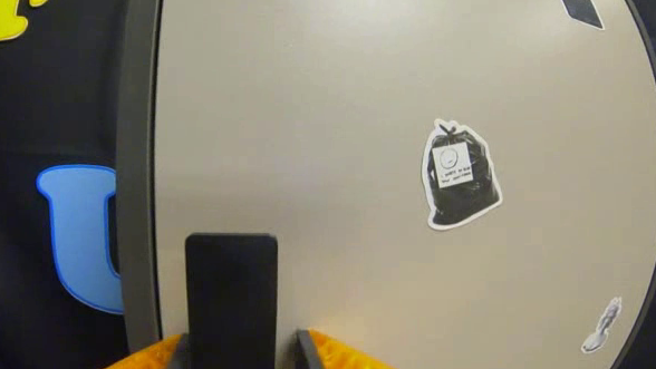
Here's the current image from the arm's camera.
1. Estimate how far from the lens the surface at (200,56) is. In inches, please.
Approx. 5.5 in.
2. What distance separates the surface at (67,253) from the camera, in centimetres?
Approx. 49.9 cm.
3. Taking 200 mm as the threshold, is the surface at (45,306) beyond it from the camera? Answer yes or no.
Yes.
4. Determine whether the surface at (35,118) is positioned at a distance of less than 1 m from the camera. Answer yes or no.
Yes.
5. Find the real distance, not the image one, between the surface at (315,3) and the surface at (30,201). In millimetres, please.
Approx. 619 mm.
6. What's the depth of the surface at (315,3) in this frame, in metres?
Approx. 0.151 m.
